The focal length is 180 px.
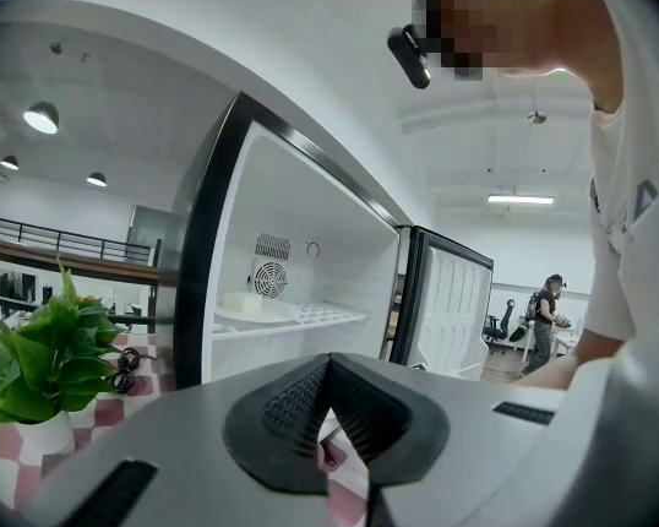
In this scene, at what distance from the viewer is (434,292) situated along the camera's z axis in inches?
16.31

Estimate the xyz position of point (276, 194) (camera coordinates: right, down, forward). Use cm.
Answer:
(-7.7, -10.0, 25.3)

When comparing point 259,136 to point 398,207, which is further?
point 398,207

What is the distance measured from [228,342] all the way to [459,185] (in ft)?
14.995

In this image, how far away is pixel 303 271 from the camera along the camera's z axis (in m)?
0.475

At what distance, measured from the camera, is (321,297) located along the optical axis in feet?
1.674

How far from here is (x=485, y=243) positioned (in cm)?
344.6

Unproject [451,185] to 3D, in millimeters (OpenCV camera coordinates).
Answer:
(2595, -1665, 3383)

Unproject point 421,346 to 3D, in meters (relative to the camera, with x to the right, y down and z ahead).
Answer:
(0.228, 0.204, 0.407)

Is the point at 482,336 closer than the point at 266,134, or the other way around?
the point at 266,134

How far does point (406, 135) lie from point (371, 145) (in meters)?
1.226

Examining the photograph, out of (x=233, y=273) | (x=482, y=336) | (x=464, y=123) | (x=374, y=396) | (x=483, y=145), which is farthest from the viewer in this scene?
(x=483, y=145)

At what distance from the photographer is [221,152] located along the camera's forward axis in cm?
11.5

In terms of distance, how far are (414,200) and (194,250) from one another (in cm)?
338.0

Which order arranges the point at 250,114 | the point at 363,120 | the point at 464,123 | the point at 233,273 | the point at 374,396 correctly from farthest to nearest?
the point at 464,123 > the point at 363,120 > the point at 233,273 > the point at 250,114 > the point at 374,396

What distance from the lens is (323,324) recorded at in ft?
0.971

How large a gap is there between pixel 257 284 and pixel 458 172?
4110 mm

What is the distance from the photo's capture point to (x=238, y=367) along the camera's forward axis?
0.349 metres

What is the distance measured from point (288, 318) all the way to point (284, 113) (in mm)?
1413

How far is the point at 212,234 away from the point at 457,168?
4.095m

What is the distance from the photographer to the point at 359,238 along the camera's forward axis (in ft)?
1.429

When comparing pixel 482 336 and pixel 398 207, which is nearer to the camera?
pixel 482 336

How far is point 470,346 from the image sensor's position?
19.44 inches
